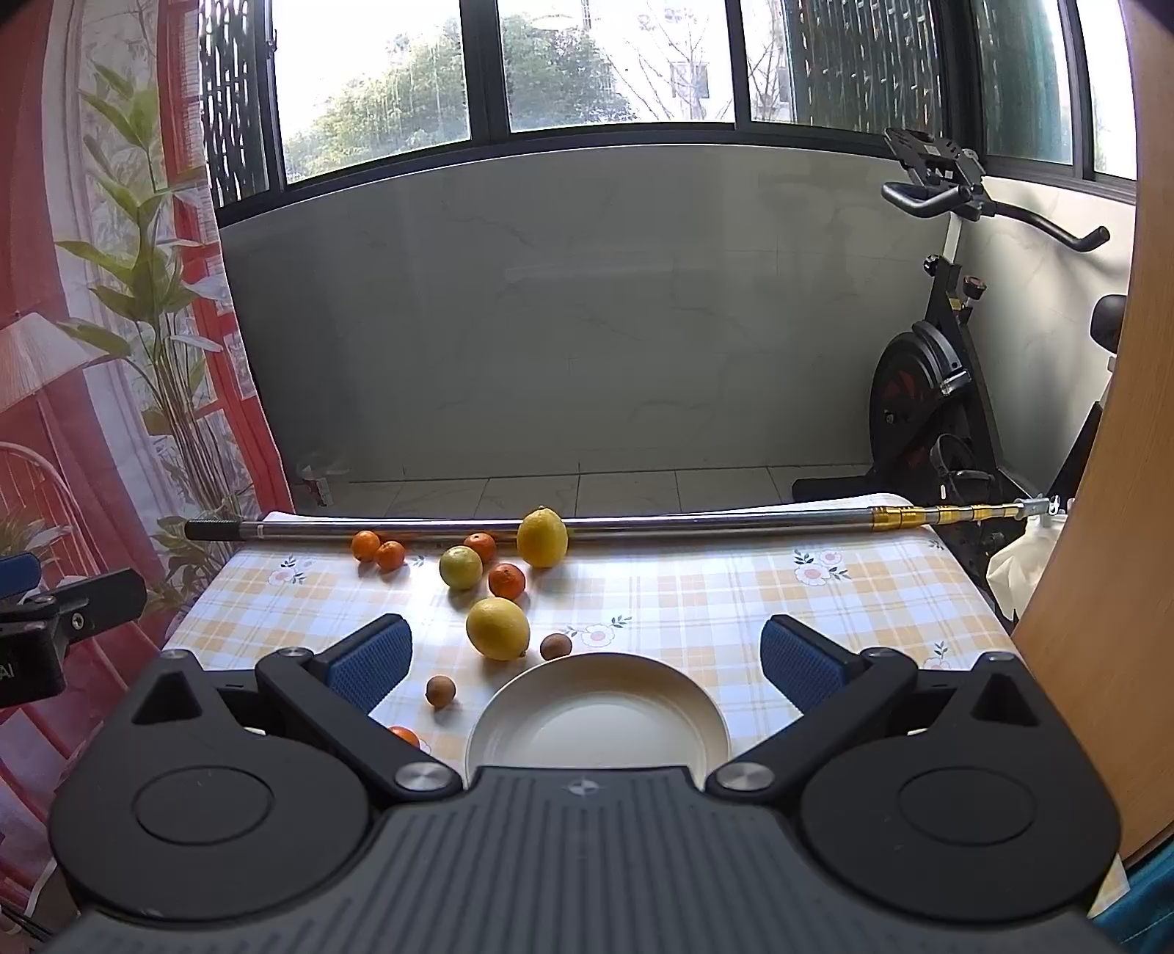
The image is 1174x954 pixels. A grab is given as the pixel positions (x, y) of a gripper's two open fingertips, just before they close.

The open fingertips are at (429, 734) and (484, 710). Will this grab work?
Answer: No

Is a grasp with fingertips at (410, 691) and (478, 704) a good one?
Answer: Yes

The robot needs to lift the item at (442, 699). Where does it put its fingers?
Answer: [[416, 706], [468, 683]]

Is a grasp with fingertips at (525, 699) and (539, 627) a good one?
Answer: No

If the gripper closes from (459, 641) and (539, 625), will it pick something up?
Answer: Yes

